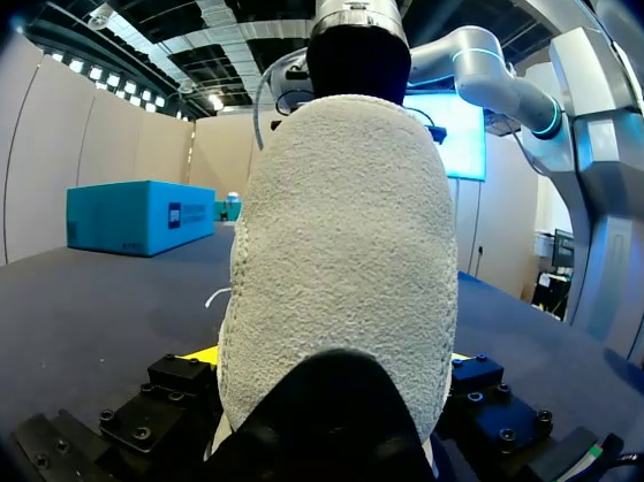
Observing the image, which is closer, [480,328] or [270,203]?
[270,203]

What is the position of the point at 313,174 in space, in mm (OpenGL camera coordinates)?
(-3, 22, -77)

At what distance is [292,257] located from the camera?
7.0 centimetres

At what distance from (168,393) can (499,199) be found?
9.107ft

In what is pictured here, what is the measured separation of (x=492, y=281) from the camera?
83.31 inches

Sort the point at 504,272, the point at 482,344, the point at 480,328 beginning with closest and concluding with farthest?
the point at 482,344
the point at 480,328
the point at 504,272

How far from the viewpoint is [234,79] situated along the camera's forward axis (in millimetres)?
4793

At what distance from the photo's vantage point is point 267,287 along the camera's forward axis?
70 millimetres

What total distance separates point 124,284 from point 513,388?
0.407 m

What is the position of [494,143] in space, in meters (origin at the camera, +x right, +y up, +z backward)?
(1.825, 1.072, -1.963)

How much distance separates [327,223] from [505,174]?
110.60 inches

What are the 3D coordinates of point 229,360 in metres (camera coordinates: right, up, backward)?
(-0.030, -0.038, -0.068)

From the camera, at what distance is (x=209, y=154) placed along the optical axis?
248.3 cm

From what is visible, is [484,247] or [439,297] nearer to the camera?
[439,297]

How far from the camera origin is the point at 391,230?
2.80 inches

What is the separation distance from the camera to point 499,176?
6.553ft

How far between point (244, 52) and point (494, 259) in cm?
544.2

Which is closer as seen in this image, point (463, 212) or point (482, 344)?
point (482, 344)

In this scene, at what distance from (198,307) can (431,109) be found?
72.85 inches

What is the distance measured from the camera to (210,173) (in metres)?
2.499

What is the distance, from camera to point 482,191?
2.058 meters

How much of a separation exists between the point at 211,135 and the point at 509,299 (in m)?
3.006

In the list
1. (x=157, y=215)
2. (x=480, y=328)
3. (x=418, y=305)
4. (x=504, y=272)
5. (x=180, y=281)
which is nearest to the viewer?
(x=418, y=305)
